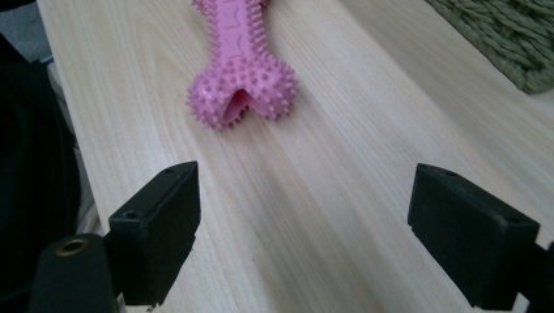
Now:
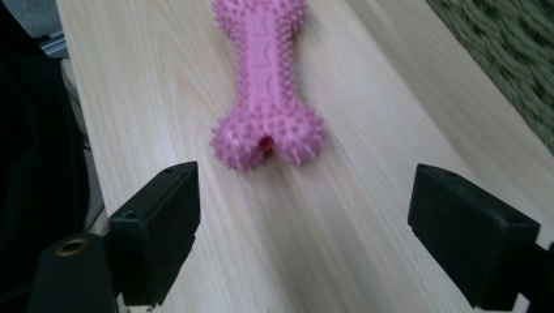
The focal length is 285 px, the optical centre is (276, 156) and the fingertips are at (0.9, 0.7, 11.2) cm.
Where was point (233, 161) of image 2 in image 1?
[208, 115]
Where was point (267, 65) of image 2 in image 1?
[237, 25]
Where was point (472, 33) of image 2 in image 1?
out of view
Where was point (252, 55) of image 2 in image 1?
[223, 18]
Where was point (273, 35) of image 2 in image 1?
[242, 0]
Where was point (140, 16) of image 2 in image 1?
[117, 4]
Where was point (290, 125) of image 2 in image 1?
[261, 75]
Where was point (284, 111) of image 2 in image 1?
[254, 63]
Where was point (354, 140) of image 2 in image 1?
[328, 93]
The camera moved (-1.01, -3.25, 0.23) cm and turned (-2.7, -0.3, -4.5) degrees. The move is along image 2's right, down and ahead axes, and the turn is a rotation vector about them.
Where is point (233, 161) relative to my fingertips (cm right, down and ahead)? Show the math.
In image 1: (208, 115)
Lens distortion: small
Corrected for the turn = (208, 115) rotated by (2.7, 0.3, 4.5) degrees = (213, 96)
Parallax in y = 96 - 161 = -65 px
Pixels from centre = 96 - 156 = -60 px
Depth = (focal length * move down - pixels from centre * move ahead) / parallax = (285 * (-3.25) - (-60) * 0.23) / (-65) = (-926.25 - (-13.8)) / (-65) = -912.45 / (-65) = 14.0 cm
Right of the camera = (x - centre x) * depth / focal length = (233 - 276) * 14.0 / 285 = -2.1 cm
Down from the camera = (y - centre y) * depth / focal length = (161 - 156) * 14.0 / 285 = 0.2 cm
From the fingertips = (right, down, depth) - fingertips = (-2.1, 0.2, 14.0) - (0.9, 0.7, 11.2) = (-3.0, -0.5, 2.8) cm
Between the fingers? no
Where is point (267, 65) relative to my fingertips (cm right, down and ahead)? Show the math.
In image 1: (237, 25)
Lens distortion: small
Corrected for the turn = (237, 25) rotated by (2.7, 0.3, 4.5) degrees = (249, 6)
Parallax in y = 6 - 65 = -59 px
Pixels from centre = 6 - 156 = -150 px
Depth = (focal length * move down - pixels from centre * move ahead) / parallax = (285 * (-3.25) - (-150) * 0.23) / (-59) = (-926.25 - (-34.5)) / (-59) = -891.75 / (-59) = 15.1 cm
Right of the camera = (x - centre x) * depth / focal length = (267 - 276) * 15.1 / 285 = -0.5 cm
Down from the camera = (y - centre y) * depth / focal length = (65 - 156) * 15.1 / 285 = -4.8 cm
From the fingertips = (right, down, depth) - fingertips = (-0.5, -4.8, 15.1) - (0.9, 0.7, 11.2) = (-1.4, -5.5, 3.9) cm
Between the fingers? no
